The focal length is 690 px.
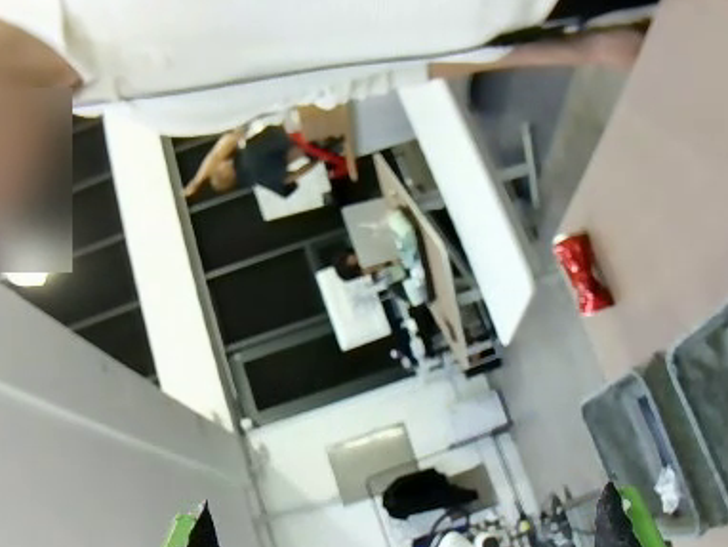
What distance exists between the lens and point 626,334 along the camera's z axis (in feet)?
3.230

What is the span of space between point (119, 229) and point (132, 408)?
1.992 metres

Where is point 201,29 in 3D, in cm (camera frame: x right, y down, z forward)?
(-14.6, -22.0, 59.3)

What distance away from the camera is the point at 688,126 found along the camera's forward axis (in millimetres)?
653

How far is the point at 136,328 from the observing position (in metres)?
5.116

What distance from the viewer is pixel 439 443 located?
5526 millimetres

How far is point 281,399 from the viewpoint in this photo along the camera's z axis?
554.5 centimetres

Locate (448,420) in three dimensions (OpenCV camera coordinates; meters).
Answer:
(0.688, 1.188, 5.576)

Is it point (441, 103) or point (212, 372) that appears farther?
point (212, 372)

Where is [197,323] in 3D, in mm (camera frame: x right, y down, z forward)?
(-1269, 365, 5214)

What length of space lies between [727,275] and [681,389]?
13.0 cm

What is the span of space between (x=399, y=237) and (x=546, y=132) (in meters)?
0.971

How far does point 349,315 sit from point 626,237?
425.2 centimetres

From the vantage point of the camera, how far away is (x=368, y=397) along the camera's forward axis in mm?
5600

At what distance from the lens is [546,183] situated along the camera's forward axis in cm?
371.2

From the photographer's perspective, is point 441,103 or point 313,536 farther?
point 313,536

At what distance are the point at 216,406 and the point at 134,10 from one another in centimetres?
477.3

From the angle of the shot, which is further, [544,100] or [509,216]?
[544,100]

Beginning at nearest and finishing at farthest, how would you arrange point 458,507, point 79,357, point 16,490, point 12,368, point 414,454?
point 16,490 → point 12,368 → point 79,357 → point 458,507 → point 414,454

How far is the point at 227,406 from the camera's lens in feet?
16.956

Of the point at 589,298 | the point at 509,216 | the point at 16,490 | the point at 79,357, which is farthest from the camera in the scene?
the point at 79,357

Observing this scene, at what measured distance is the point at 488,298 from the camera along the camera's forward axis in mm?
2527

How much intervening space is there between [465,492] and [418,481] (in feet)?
1.222
